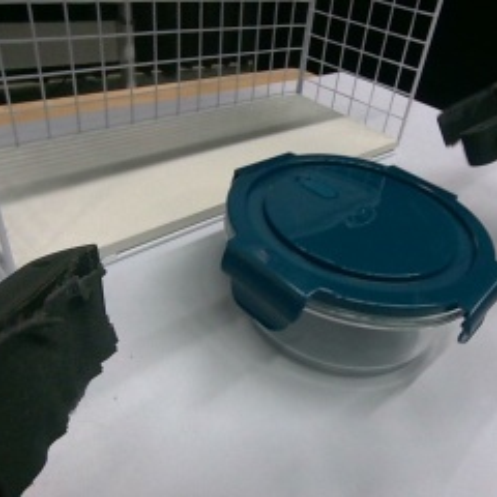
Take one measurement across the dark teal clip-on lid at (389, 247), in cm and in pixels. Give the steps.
Actual size ≈ 14.1 cm
Opposite edges: (230, 239), (494, 253)
Size in pixels = √((494 − 230)² + (253 − 239)²) = 264 px
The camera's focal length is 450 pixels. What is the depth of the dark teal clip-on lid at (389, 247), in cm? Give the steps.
Distance from the camera = focal length × actual size / size in pixels = 450 × 14.1 / 264 = 24.0 cm
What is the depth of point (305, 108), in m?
0.534
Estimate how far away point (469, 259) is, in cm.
23.7
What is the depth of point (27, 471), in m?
0.066
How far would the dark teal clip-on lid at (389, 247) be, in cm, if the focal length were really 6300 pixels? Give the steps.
Distance from the camera = focal length × actual size / size in pixels = 6300 × 14.1 / 264 = 336.5 cm
